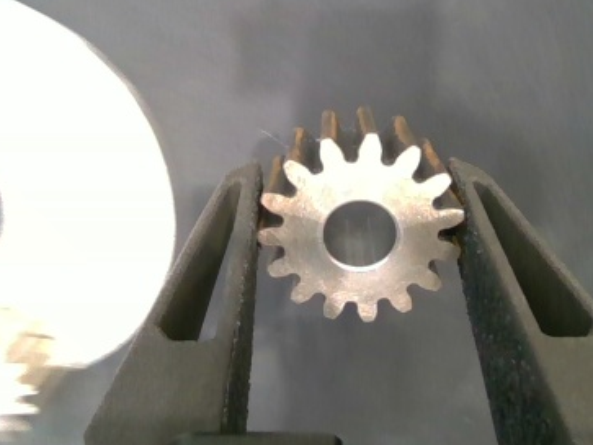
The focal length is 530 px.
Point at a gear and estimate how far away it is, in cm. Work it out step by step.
Pixel: (363, 179)
Opposite edges: (263, 204), (456, 224)
Span in the image = √((456 - 263)² + (224 - 204)²) = 194 px
Physical span ≈ 3.8 cm
Depth = focal length · physical span / span in the image = 530 · 3.8 / 194 = 10.4 cm
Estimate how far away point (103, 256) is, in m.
0.18
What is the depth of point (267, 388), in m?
0.20
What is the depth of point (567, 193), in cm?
16.3
